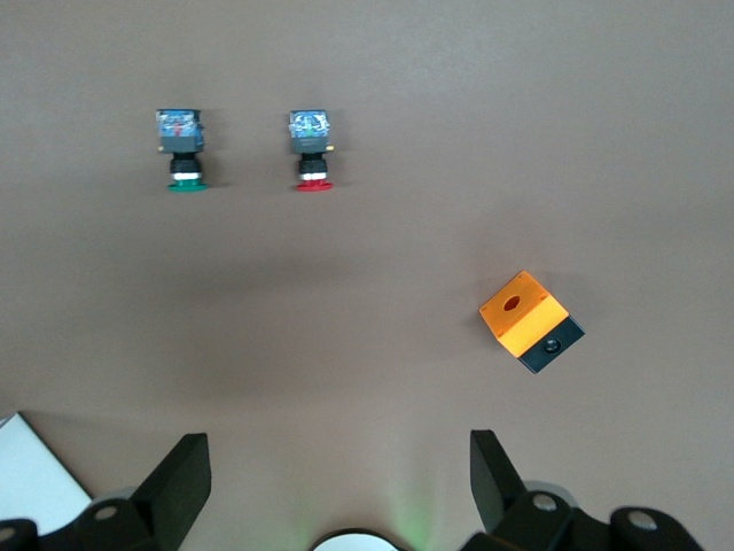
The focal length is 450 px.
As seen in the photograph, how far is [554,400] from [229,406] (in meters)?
0.426

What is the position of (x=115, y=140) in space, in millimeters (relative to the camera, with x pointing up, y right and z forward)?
(139, -259, 447)

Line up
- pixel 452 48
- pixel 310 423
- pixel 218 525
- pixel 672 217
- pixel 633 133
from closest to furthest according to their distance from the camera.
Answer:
pixel 452 48 → pixel 633 133 → pixel 672 217 → pixel 310 423 → pixel 218 525

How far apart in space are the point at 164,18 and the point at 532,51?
1.162 feet

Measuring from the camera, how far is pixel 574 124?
18.19 inches

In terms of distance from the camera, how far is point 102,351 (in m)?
0.532

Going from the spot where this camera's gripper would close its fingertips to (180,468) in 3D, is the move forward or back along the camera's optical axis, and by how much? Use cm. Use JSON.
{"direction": "back", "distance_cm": 3.7}

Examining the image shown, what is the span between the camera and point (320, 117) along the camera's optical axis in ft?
1.403

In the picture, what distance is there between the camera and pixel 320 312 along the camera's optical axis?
52.7cm

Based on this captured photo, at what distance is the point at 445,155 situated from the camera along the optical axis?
468 millimetres

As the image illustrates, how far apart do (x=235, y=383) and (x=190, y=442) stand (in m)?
0.430

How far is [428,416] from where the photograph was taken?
1.931ft

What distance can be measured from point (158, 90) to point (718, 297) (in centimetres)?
68.1

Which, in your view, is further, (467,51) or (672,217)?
(672,217)

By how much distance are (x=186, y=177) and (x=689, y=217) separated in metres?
0.553

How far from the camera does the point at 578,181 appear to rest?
0.484 m

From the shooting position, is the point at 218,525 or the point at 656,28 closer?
the point at 656,28

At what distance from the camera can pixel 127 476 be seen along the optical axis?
601mm

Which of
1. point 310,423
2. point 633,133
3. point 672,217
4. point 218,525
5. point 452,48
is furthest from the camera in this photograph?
point 218,525

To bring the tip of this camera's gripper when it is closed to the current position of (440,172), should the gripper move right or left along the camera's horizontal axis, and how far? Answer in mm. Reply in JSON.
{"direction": "right", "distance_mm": 87}

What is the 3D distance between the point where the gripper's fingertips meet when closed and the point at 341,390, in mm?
414

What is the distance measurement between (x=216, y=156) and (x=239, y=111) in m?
0.052

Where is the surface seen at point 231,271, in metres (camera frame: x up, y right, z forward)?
(0.007, -0.157, 0.503)

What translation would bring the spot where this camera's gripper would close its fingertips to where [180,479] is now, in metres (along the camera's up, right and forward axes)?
(0.002, -0.043, -0.038)

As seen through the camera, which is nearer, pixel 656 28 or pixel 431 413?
pixel 656 28

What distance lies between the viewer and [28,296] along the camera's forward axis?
502mm

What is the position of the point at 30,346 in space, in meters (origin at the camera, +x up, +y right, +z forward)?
(-0.082, -0.405, 0.524)
